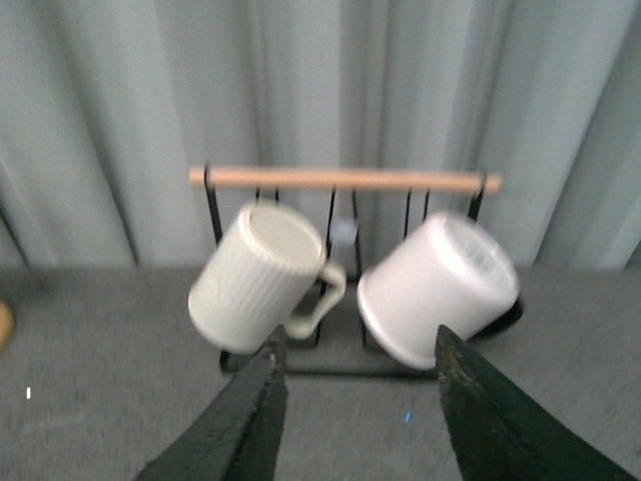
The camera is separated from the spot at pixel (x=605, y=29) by 35.1 centimetres.
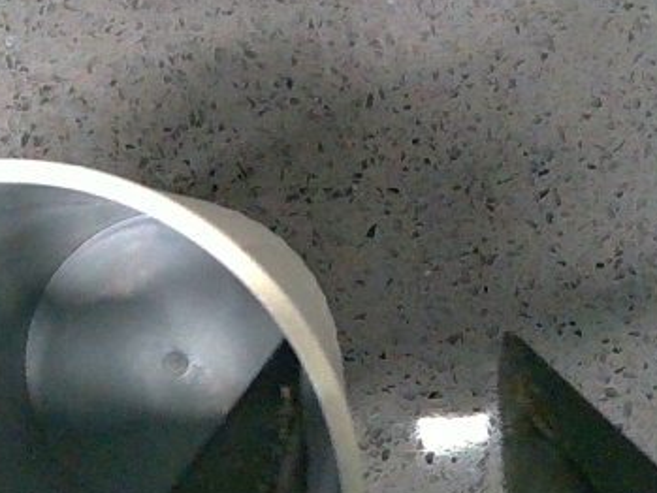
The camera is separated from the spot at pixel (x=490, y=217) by 17.5 centimetres.
